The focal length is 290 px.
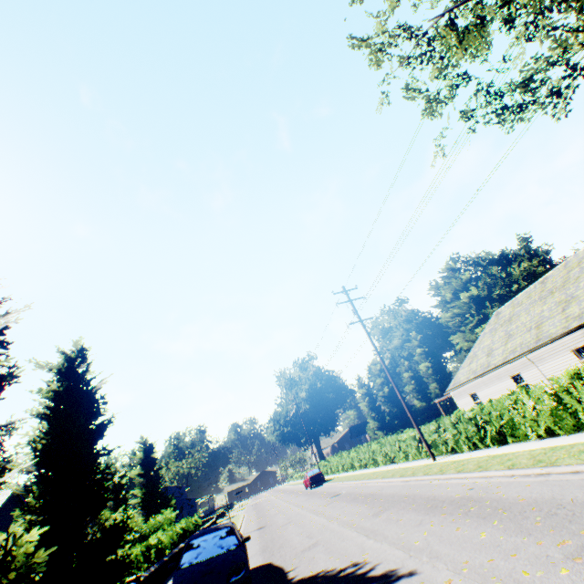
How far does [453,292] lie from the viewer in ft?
180

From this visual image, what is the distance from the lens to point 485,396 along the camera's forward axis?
79.2 ft

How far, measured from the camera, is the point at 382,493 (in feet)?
44.9

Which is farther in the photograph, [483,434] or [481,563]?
[483,434]

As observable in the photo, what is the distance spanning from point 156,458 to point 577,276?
60.4m

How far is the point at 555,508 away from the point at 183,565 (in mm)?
8708

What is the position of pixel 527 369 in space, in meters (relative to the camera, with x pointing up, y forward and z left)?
(-5.35, 20.27, -16.37)

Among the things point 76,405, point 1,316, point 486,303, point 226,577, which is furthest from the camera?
point 486,303

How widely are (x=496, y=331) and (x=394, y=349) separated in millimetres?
39446

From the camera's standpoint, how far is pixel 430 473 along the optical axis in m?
13.1

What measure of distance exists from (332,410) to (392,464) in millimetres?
48840

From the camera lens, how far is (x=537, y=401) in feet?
34.8

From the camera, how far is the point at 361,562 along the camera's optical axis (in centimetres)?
676

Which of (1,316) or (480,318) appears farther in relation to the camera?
(480,318)

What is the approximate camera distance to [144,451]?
49188 mm

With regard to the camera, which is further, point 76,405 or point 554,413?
point 76,405

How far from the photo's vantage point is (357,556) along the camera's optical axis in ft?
23.8

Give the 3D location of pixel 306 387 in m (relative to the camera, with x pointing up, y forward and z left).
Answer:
(-20.32, 62.22, -3.01)

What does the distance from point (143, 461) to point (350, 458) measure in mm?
37813

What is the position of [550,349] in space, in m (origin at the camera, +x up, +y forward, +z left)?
(-3.69, 18.59, -16.47)

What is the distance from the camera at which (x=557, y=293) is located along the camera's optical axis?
788 inches

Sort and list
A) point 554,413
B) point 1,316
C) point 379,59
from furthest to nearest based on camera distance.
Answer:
point 379,59, point 554,413, point 1,316

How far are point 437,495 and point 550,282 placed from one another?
19.9 m
